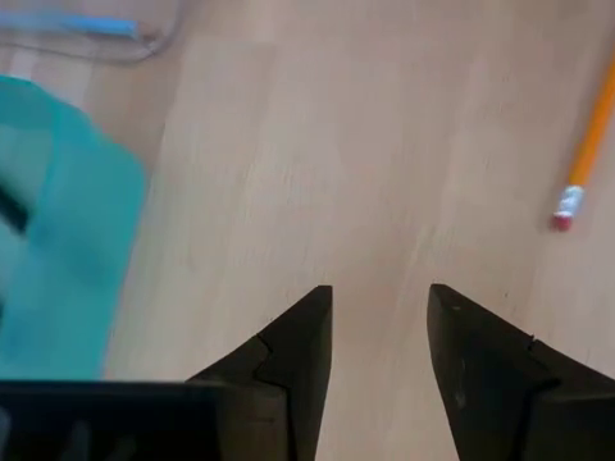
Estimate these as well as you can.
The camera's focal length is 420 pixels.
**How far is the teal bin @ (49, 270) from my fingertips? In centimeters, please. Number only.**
12.6

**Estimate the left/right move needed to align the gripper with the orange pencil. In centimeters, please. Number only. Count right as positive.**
+8.9

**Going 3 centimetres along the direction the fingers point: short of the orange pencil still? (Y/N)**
Y

